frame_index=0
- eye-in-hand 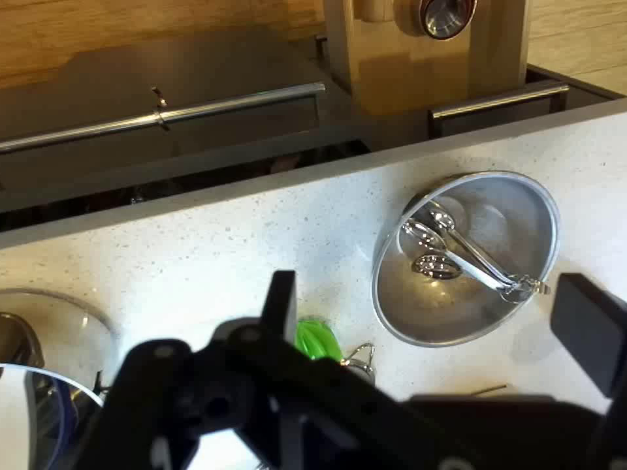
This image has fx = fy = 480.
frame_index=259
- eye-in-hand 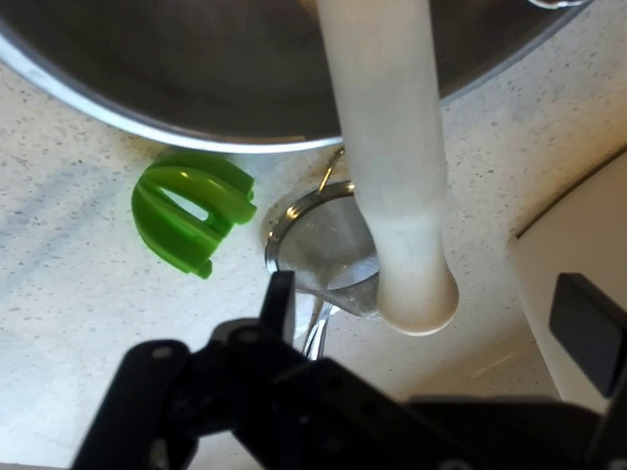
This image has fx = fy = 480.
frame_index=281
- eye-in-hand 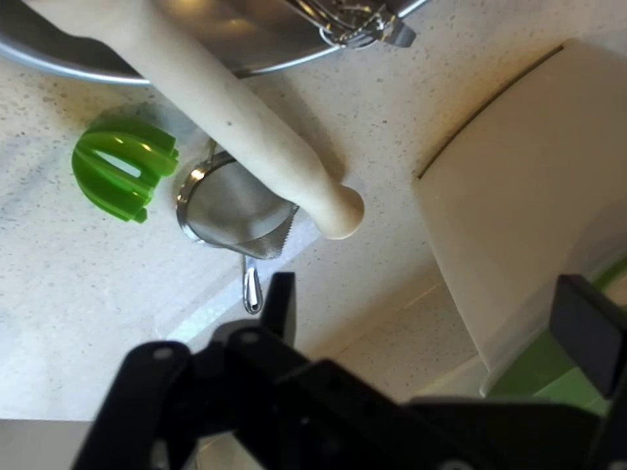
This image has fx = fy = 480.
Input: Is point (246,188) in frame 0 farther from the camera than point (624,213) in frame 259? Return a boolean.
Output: True
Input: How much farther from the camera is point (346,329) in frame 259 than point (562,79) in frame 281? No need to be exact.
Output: 6 centimetres
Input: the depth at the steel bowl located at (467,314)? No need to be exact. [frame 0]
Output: 51 centimetres
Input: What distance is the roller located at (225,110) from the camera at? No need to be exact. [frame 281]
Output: 26 centimetres
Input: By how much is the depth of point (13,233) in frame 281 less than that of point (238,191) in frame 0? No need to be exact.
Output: 11 centimetres
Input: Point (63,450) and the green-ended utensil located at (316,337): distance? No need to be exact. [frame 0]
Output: 25 centimetres
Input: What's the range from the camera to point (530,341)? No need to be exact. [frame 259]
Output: 57 centimetres
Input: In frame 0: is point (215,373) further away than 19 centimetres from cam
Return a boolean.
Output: False
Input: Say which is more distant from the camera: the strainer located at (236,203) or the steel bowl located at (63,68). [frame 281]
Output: The strainer
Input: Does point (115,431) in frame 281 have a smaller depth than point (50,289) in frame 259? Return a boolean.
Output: True
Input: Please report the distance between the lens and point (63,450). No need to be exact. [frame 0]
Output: 44 centimetres
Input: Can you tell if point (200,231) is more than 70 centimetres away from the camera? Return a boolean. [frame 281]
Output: False
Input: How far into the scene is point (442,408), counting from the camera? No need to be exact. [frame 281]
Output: 9 centimetres
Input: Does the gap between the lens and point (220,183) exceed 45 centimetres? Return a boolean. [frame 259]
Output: False
